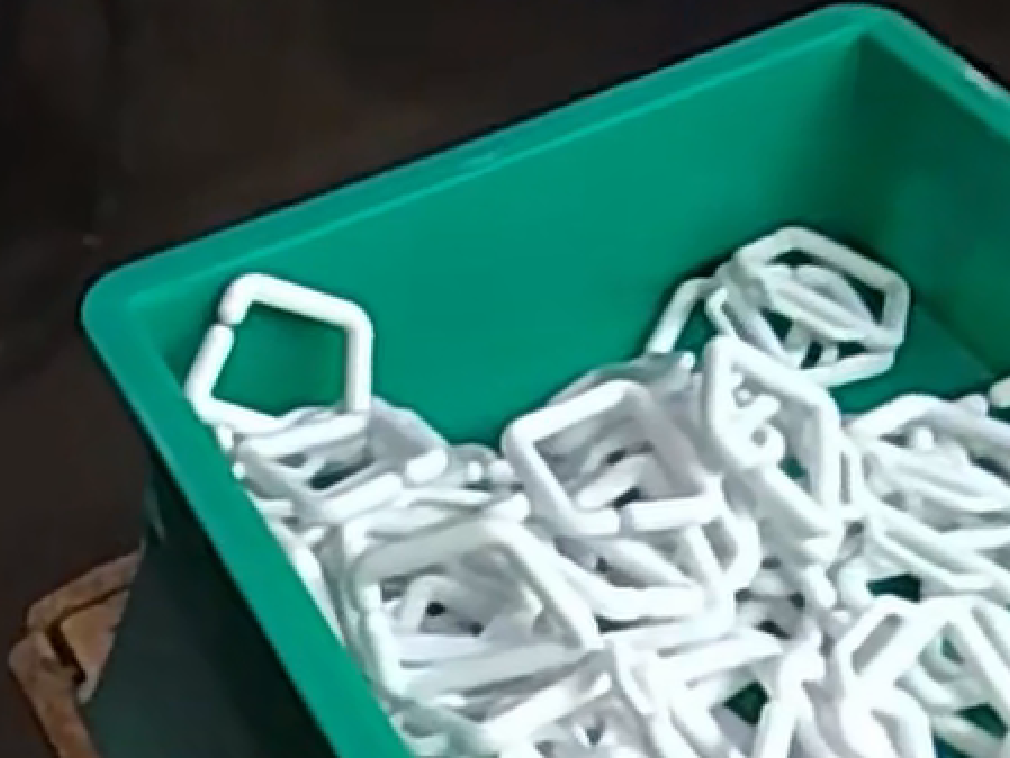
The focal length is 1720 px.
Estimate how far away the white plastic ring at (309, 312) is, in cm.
46.3
